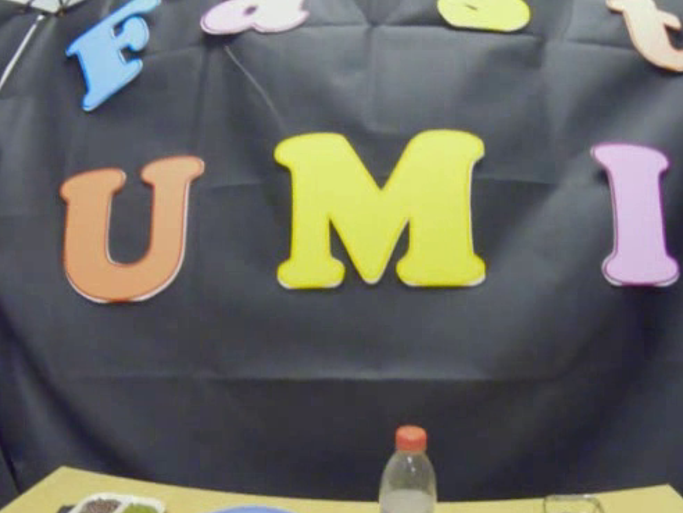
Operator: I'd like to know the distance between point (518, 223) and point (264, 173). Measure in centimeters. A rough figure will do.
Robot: 46 centimeters
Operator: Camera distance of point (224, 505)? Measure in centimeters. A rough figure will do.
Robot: 58 centimeters
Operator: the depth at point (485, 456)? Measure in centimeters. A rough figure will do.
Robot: 70 centimeters
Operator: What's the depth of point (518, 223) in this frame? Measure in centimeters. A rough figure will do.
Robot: 75 centimeters
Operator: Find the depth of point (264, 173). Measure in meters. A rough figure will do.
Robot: 0.81 meters
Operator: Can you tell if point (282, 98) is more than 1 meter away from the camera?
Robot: No
